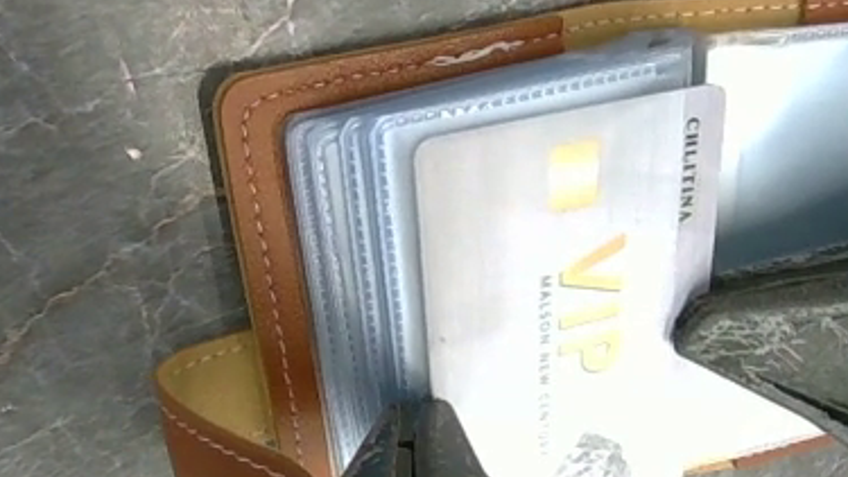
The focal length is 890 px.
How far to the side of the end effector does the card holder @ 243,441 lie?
24 millimeters to the left
